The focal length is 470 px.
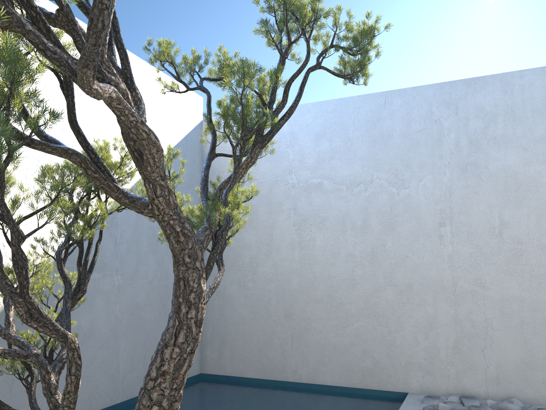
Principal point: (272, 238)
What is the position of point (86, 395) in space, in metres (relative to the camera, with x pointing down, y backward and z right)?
(1.18, -3.56, -1.41)

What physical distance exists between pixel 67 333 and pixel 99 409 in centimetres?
224

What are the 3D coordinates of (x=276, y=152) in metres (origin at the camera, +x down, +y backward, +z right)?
(-0.88, -4.83, 0.04)

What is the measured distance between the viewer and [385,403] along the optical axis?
13.1 ft

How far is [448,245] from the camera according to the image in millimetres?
4111

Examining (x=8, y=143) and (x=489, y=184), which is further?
(x=489, y=184)

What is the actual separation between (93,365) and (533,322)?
11.5ft

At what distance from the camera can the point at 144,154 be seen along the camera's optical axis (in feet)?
5.32

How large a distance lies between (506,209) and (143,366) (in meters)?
3.40

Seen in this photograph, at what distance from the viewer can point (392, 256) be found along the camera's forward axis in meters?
4.30

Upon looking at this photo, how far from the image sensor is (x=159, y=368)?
5.41ft

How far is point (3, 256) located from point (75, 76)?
215 centimetres

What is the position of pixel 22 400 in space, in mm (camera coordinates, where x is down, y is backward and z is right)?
(1047, -3064, -1630)

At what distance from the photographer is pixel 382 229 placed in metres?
4.35

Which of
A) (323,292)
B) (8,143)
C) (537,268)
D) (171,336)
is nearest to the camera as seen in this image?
(8,143)

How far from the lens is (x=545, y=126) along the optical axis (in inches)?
152

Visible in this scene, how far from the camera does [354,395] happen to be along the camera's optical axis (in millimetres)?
4274

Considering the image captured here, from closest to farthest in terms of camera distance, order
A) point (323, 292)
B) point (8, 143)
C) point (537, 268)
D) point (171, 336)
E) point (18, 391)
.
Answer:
point (8, 143) → point (171, 336) → point (18, 391) → point (537, 268) → point (323, 292)

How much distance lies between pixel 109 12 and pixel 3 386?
2.77 m

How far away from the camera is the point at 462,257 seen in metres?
4.06

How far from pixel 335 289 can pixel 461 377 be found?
51.7 inches

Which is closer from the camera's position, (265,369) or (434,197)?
(434,197)

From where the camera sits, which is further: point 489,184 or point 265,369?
point 265,369
